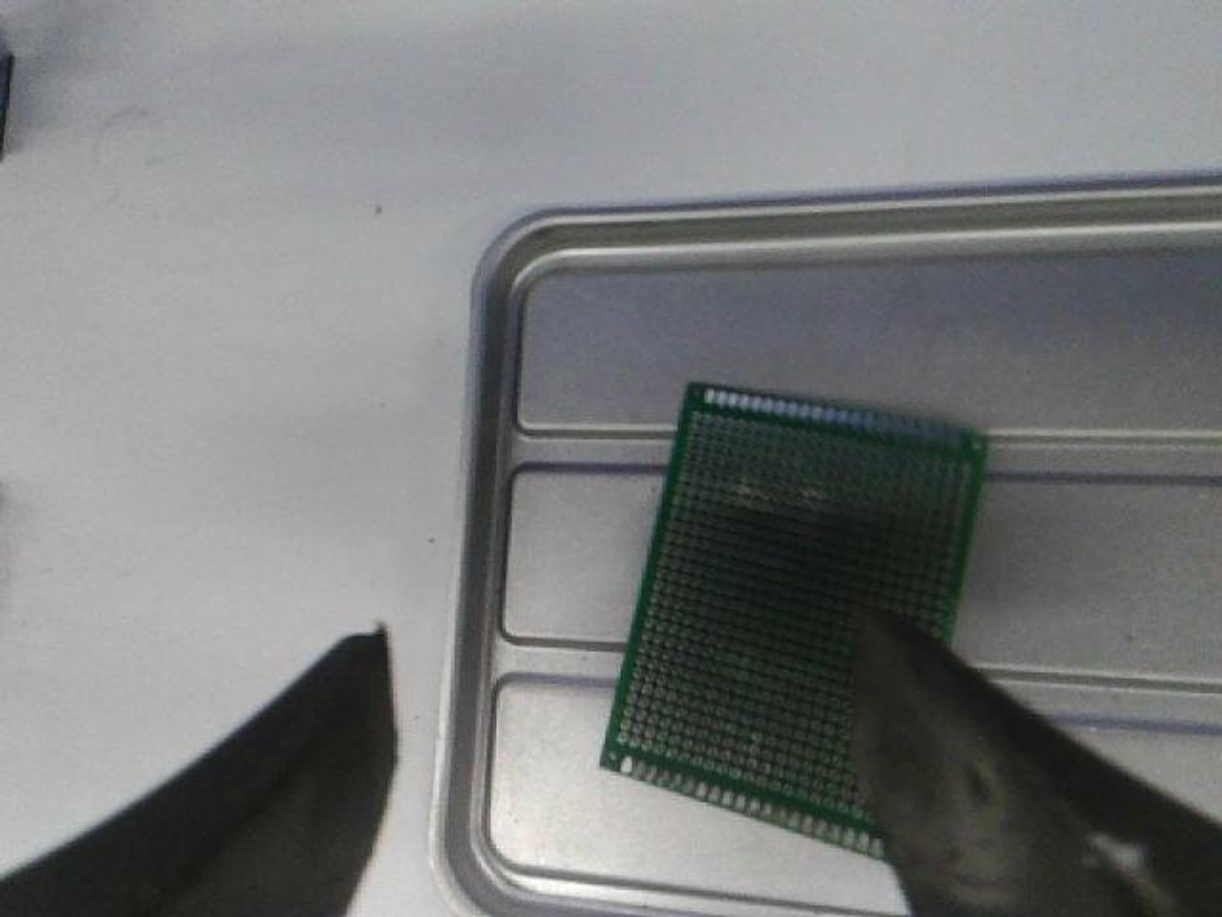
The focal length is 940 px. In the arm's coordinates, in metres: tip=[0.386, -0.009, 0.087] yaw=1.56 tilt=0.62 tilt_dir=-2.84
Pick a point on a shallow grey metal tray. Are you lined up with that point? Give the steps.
Shallow grey metal tray: at (501, 574)
Spot straight below the gripper: (712, 679)
Error right in the picture ≈ -0.045 m
Error up in the picture ≈ 0.023 m
Picture right, in the arm's axes = (cos(yaw), sin(yaw)) = (cos(1.56), sin(1.56)) = (0.011, 1.000)
Picture up, in the arm's axes = (-sin(yaw), cos(yaw)) = (-1.000, 0.011)
Move = error right · picture right + error up · picture up = -0.045 · (0.011, 1.000) + 0.023 · (-1.000, 0.011) = (-0.023, -0.045) m
New position = tip + move = (0.386, -0.009) + (-0.023, -0.045) = (0.363, -0.054) m
Length of the move = √((-0.023)² + (-0.045)²) = 0.051 m
Lined up (within 0.02 m)? 0.051 ≥ 0.02, so no
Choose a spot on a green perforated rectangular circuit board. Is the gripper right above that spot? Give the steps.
Green perforated rectangular circuit board: at (802, 602)
Spot straight below the gripper: (712, 679)
Error right in the picture ≈ 0.019 m
Error up in the picture ≈ 0.015 m
Picture right, in the arm's axes = (cos(yaw), sin(yaw)) = (cos(1.56), sin(1.56)) = (0.011, 1.000)
Picture up, in the arm's axes = (-sin(yaw), cos(yaw)) = (-1.000, 0.011)
Move = error right · picture right + error up · picture up = 0.019 · (0.011, 1.000) + 0.015 · (-1.000, 0.011) = (-0.015, 0.019) m
New position = tip + move = (0.386, -0.009) + (-0.015, 0.019) = (0.371, 0.010) m
Length of the move = √((-0.015)² + 0.019²) = 0.024 m
Lined up (within 0.02 m)? 0.024 ≥ 0.02, so no
